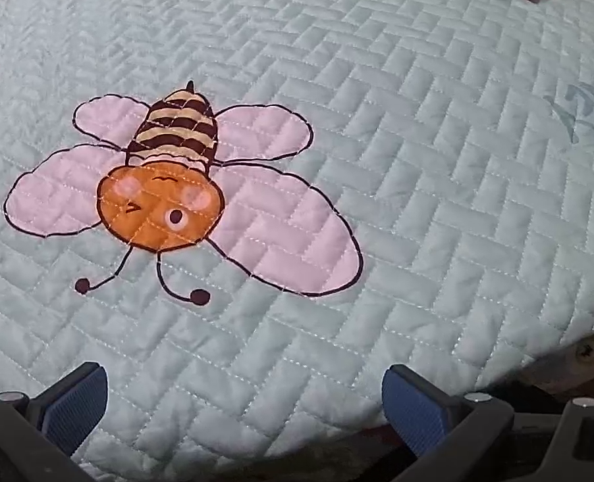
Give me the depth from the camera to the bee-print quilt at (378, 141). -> ~25.5 centimetres
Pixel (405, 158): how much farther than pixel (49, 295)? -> ~3.7 centimetres
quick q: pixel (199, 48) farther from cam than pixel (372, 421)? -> Yes
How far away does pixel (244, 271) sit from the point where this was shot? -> ~21.4 centimetres
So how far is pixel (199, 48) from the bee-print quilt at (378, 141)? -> ~14.6 centimetres
